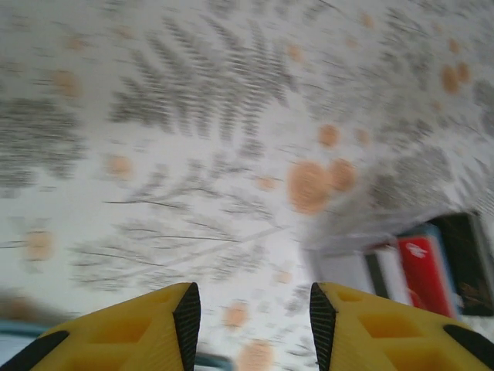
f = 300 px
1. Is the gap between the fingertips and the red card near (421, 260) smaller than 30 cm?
yes
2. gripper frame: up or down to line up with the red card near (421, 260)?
down
